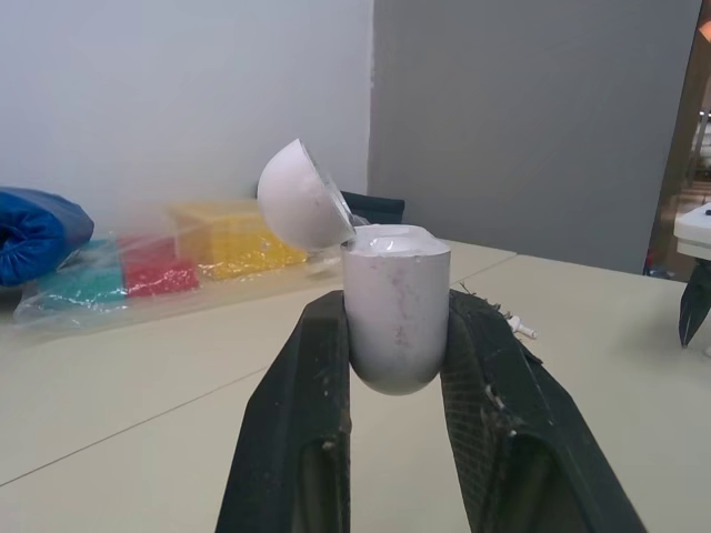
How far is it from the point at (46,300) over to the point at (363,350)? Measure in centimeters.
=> 42.3 centimetres.
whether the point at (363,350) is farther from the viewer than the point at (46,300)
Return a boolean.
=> False
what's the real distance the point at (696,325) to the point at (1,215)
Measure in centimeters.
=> 60.4 centimetres.
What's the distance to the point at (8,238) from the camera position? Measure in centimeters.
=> 40.8 centimetres.
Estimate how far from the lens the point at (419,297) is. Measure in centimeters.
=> 7.6 centimetres.
